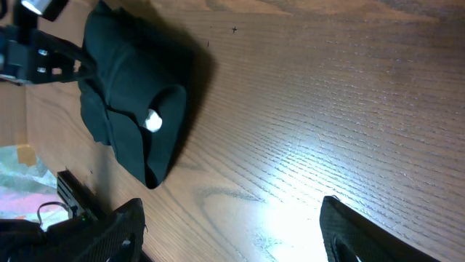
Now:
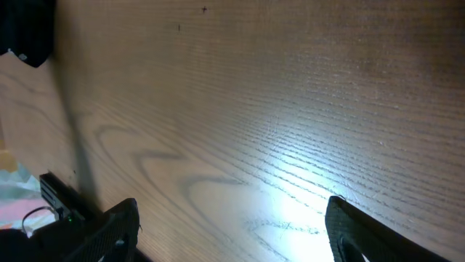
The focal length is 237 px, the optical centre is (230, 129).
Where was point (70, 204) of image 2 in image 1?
[84, 203]
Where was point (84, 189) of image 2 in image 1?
[99, 190]
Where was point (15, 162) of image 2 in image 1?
[34, 157]
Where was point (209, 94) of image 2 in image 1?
[232, 111]
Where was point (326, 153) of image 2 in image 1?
[346, 179]
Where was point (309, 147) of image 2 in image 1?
[329, 171]
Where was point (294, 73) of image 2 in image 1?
[319, 97]
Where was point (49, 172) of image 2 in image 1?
[67, 170]
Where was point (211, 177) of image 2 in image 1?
[228, 191]
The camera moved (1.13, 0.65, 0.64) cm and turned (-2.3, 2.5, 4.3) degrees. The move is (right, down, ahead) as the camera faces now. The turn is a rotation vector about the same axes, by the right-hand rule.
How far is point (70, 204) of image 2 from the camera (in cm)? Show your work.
In image 1: (84, 203)
Lens distortion: small
Corrected for the turn = (84, 203) rotated by (2.3, -2.5, -4.3) degrees = (77, 206)
Shift in x = 77 − 70 = 7 px, too small to triangulate
Depth ≈ 47.3 cm
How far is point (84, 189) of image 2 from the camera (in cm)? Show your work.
In image 1: (99, 190)
Lens distortion: small
Corrected for the turn = (99, 190) rotated by (2.3, -2.5, -4.3) degrees = (91, 191)
Shift in x = 91 − 84 = 7 px, too small to triangulate
Depth ≈ 47.2 cm
